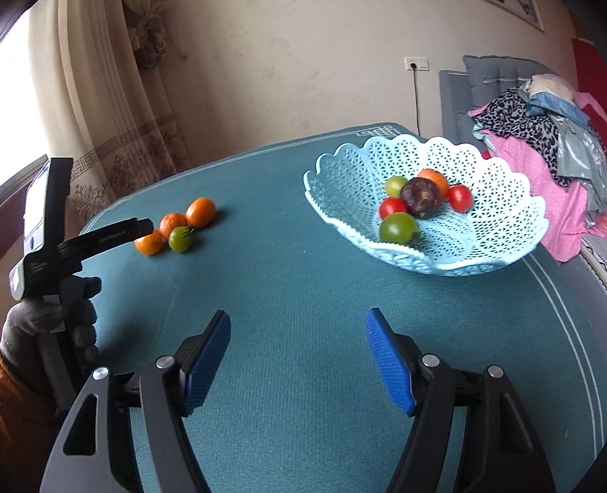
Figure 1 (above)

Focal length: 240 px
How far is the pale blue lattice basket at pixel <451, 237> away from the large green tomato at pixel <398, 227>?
2.7 inches
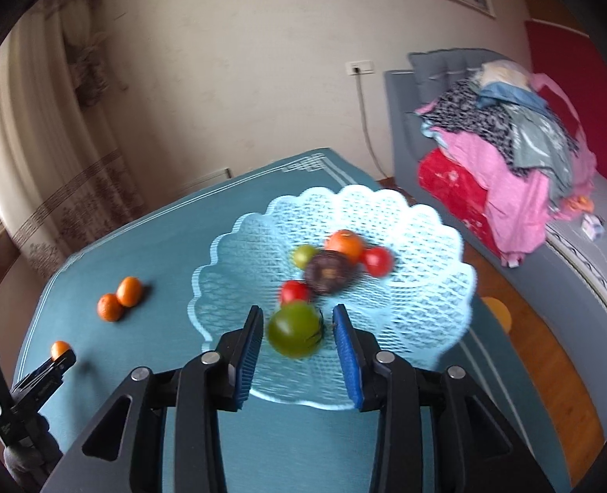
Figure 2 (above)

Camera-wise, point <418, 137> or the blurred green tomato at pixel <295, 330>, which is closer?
The blurred green tomato at pixel <295, 330>
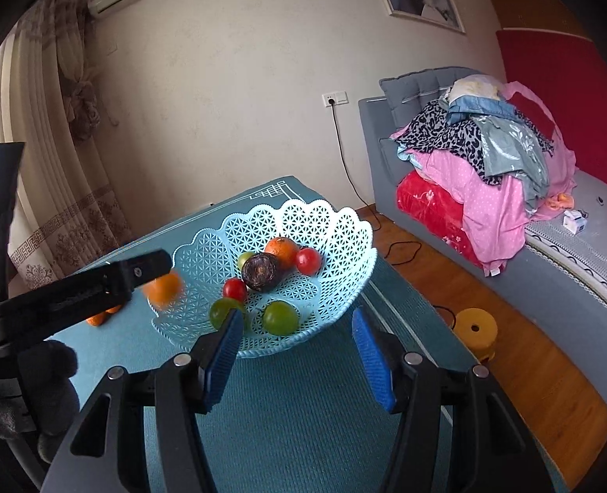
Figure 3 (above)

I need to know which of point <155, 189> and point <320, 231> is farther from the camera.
Point <155, 189>
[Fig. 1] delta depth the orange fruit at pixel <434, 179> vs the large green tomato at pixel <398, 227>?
1.8 inches
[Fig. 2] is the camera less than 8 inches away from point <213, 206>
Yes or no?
No
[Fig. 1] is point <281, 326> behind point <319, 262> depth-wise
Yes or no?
No
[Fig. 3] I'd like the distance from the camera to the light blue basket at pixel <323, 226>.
10.8 inches
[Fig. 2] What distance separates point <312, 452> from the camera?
4.7 inches
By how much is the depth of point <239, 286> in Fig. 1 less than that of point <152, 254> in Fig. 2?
5.4 inches
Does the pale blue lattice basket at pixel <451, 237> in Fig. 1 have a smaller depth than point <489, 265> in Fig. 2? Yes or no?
Yes
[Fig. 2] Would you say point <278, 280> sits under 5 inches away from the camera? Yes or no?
No
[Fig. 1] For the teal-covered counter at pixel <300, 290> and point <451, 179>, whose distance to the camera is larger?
Point <451, 179>
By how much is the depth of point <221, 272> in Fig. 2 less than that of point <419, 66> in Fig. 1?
34.9 inches
